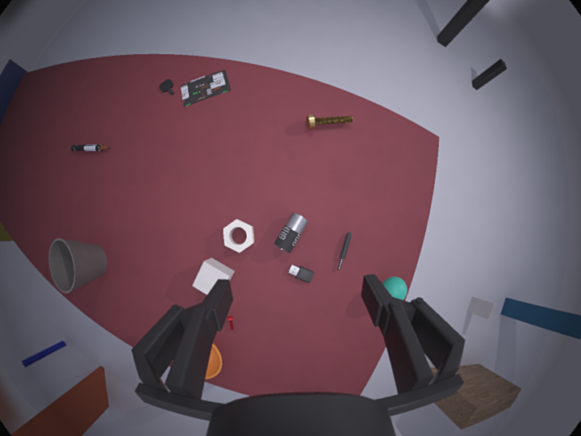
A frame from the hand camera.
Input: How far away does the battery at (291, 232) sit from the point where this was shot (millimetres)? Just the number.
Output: 285
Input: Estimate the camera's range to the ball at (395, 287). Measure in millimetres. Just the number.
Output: 278
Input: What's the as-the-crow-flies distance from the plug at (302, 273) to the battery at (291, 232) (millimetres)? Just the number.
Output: 62
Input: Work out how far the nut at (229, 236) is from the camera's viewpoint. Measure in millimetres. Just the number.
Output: 289
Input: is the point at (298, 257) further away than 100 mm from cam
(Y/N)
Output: Y
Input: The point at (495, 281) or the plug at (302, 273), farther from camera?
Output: point at (495, 281)
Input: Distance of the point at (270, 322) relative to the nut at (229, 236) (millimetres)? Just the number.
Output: 142
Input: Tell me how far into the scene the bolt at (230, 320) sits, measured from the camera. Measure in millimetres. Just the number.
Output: 289
